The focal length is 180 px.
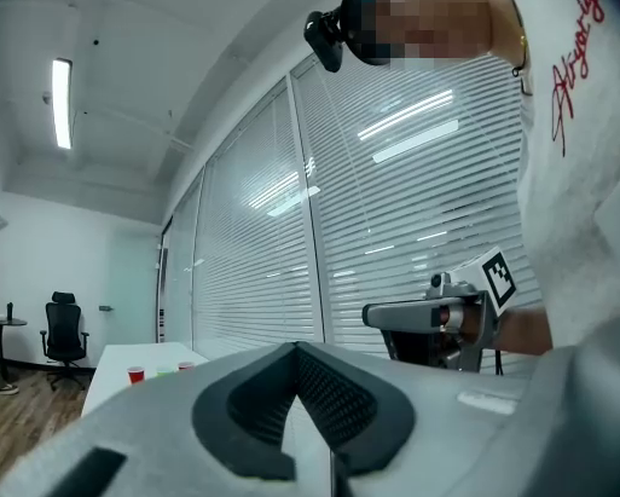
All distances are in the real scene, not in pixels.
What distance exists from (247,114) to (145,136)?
2.147 metres

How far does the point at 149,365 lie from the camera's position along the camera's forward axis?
2.206 ft

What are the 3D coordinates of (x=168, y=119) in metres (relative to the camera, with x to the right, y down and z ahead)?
(-1.817, -1.755, 1.703)

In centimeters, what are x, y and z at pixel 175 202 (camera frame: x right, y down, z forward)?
(-179.8, -64.6, 205.0)

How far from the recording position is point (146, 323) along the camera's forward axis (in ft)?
6.690

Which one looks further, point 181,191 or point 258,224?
point 181,191

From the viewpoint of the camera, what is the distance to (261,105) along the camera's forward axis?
1.037 metres

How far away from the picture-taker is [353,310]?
1.588 ft

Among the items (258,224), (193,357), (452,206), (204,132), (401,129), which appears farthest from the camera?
(204,132)

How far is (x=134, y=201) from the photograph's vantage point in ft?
7.484

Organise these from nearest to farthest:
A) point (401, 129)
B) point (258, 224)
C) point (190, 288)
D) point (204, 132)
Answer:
point (401, 129) < point (258, 224) < point (190, 288) < point (204, 132)

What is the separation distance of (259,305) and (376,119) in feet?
2.703

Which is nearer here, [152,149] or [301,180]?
[301,180]

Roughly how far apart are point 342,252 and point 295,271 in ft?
0.618

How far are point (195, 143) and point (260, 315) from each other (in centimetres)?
265.5

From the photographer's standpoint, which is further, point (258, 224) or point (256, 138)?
point (256, 138)

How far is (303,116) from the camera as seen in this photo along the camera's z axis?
2.457 ft

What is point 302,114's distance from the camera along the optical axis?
2.492 feet

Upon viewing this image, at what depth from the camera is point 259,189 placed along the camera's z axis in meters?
0.858

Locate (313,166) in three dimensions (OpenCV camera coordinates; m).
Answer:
(0.017, -0.307, 0.648)

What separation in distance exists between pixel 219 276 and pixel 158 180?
127.99 inches

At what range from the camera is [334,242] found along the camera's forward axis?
555mm

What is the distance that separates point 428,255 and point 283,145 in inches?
30.26
